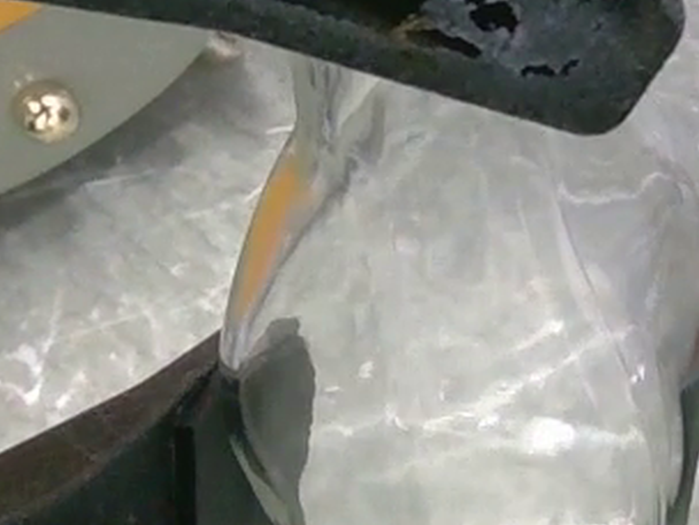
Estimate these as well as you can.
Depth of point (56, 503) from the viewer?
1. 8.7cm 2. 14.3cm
1
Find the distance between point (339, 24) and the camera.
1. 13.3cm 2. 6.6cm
2
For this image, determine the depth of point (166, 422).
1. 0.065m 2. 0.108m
2
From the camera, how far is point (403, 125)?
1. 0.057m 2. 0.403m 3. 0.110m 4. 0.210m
3
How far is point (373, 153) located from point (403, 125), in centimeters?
0.5cm
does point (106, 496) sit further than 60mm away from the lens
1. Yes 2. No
1
